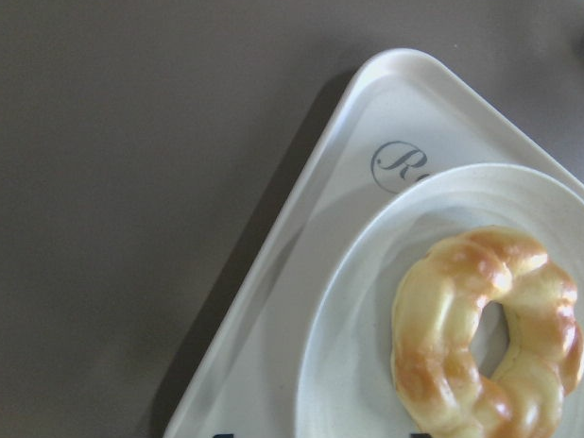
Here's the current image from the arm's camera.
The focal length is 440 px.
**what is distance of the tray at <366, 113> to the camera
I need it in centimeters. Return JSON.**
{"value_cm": 20.3}

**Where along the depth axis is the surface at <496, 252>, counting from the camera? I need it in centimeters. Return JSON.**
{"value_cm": 17.8}

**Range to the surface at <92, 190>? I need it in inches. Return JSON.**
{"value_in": 6.2}

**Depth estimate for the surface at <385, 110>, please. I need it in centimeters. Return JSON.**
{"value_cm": 20.7}

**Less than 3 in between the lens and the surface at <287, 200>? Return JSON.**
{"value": false}

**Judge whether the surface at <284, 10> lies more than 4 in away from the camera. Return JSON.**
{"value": true}

